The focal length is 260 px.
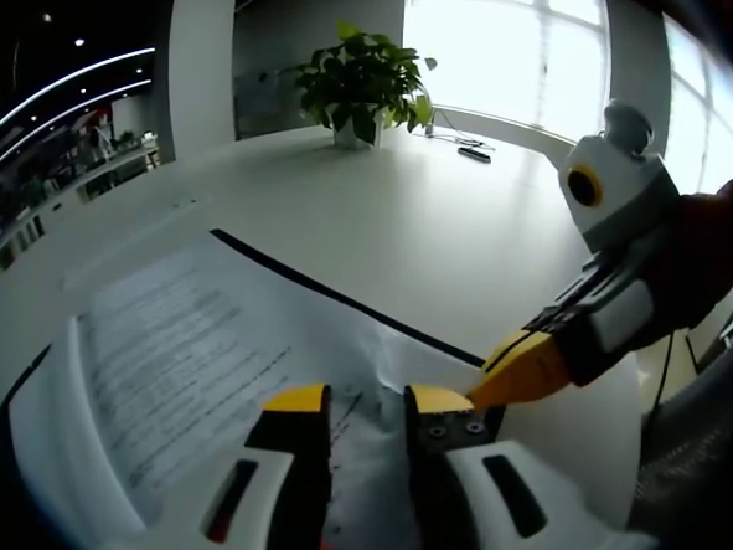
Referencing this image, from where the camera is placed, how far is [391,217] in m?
0.298

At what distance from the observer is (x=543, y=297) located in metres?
0.194

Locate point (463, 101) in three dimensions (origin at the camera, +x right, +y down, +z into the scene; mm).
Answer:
(798, -1421, 1700)

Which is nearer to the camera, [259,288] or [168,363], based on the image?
[168,363]

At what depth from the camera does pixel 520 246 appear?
263 mm

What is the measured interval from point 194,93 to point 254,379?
2.836 metres

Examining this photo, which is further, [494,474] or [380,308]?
[380,308]

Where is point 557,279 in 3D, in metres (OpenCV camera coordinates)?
(0.194, 0.007, 0.215)

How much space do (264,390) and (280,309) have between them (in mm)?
62

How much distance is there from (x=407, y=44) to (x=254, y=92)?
1.880 meters

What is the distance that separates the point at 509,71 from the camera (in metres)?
1.346

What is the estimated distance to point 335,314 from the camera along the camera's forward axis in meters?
0.162

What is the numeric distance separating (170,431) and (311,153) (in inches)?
24.99

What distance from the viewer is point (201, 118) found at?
6.151 feet

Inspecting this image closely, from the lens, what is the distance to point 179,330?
0.463 ft

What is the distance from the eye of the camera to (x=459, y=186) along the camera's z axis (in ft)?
1.369

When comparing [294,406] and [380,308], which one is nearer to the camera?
[294,406]
